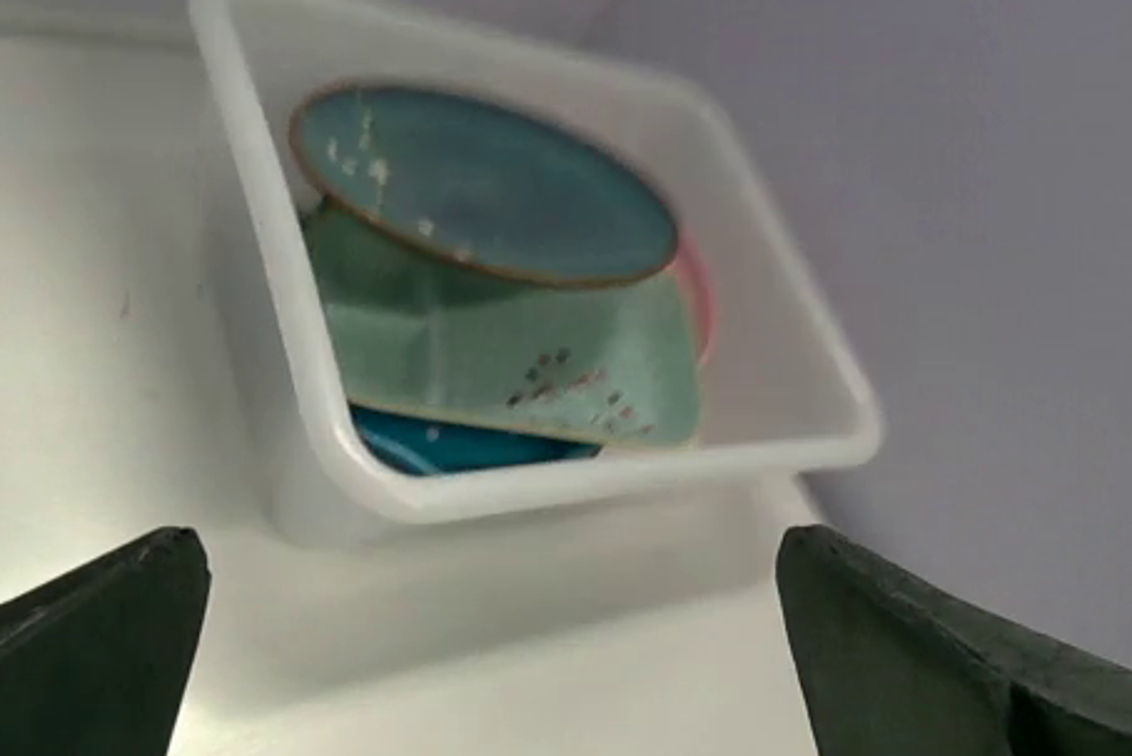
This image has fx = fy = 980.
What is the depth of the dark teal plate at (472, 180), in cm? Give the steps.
Real span ≈ 20.9 cm
Edge pixels: (293, 123), (674, 250)
Span in pixels = √((674 − 293)² + (250 − 123)²) = 402 px
Depth = focal length × real span ÷ span in pixels = 980 × 20.9 ÷ 402 = 51.0 cm
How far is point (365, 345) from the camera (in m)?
0.48
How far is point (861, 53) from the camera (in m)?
0.68
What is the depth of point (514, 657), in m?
0.54
